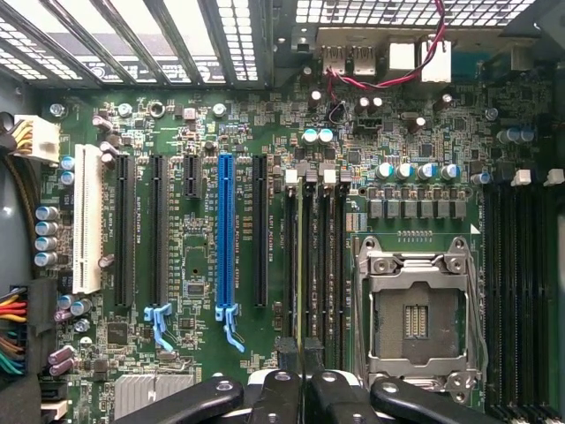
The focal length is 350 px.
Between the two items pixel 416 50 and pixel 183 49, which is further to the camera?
pixel 416 50

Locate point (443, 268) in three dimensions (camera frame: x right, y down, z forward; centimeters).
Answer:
(9.9, 3.3, 21.3)

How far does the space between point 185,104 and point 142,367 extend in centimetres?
16.4

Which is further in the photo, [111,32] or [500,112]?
[500,112]

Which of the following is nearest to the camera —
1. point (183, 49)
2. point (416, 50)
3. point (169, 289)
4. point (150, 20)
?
point (150, 20)

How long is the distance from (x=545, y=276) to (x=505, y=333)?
44 mm

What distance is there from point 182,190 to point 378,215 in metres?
0.121

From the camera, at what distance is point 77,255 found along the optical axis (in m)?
0.199

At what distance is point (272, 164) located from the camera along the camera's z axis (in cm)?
21.6

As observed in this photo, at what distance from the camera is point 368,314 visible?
21.2 centimetres

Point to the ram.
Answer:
[299,266]

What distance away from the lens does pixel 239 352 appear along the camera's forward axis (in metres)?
0.213

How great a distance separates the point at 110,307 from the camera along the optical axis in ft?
0.696

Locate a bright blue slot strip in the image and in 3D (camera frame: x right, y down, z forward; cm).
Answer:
(225, 230), at (-3.3, 0.8, 20.7)

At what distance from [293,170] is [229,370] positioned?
0.417ft

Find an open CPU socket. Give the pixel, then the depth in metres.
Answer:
(415,319), 0.212 metres

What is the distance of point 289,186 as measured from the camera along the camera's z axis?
0.660ft

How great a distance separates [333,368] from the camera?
8.28 inches

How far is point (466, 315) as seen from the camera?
0.689 feet

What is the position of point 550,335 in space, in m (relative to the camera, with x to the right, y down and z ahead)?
(0.168, 0.074, 0.215)
